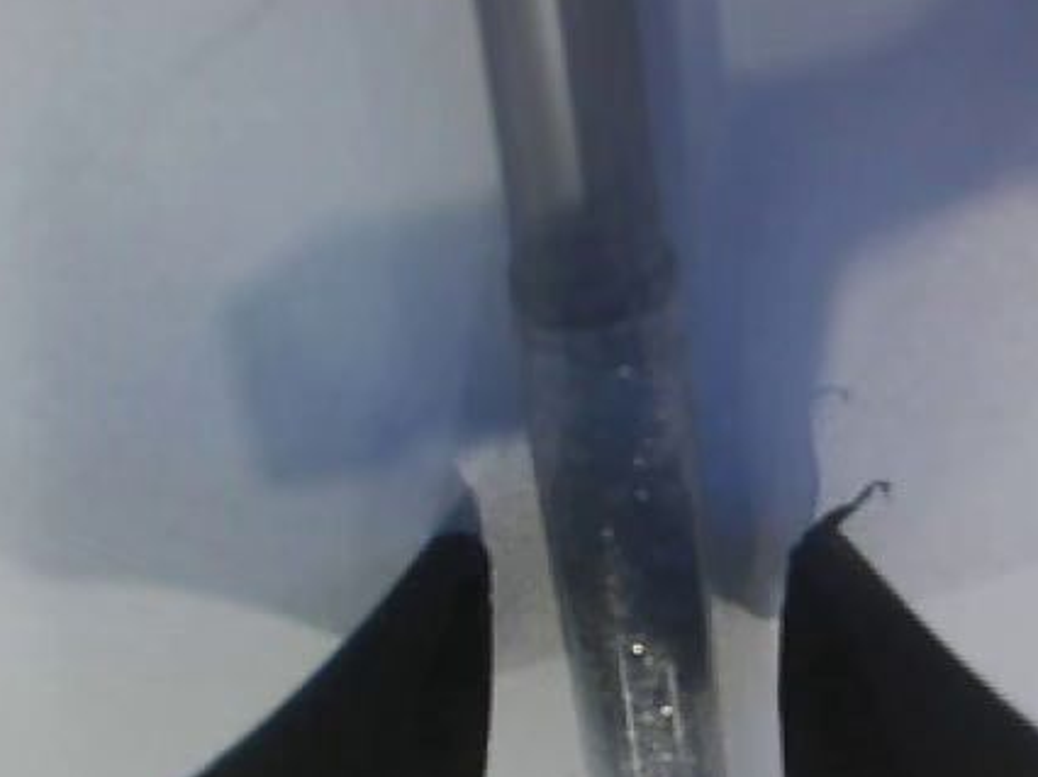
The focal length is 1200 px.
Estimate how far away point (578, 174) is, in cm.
9.1
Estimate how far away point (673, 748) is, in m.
0.120
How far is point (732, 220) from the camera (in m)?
0.104
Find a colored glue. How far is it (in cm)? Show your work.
Position in the image: (610, 563)
Endpoints: (527, 414), (684, 394)
Apparent span = sqrt((684 - 527)**2 + (414 - 394)**2) = 158 px
Real span ~ 1.4 cm
Distance from the camera = focal length * real span / apparent span = 1200 * 1.4 / 158 = 10.6 cm
